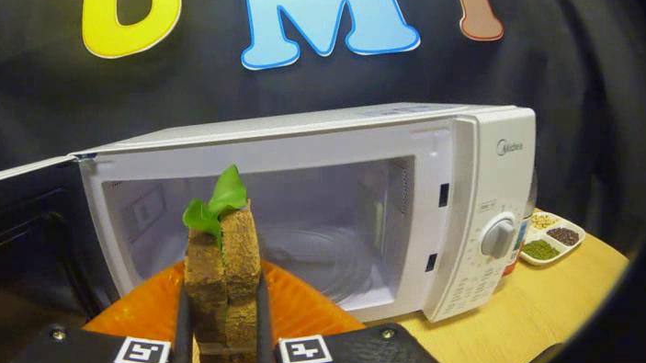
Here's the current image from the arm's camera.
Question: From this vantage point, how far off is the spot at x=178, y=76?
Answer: 496 mm

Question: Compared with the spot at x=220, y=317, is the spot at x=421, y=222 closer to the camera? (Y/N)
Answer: N

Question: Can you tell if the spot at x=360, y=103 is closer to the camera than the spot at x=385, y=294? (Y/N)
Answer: N

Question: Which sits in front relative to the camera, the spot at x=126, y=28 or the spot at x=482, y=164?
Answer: the spot at x=482, y=164

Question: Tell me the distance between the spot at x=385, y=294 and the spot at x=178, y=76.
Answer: 540 mm

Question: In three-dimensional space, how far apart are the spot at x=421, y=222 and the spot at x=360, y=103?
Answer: 349 mm

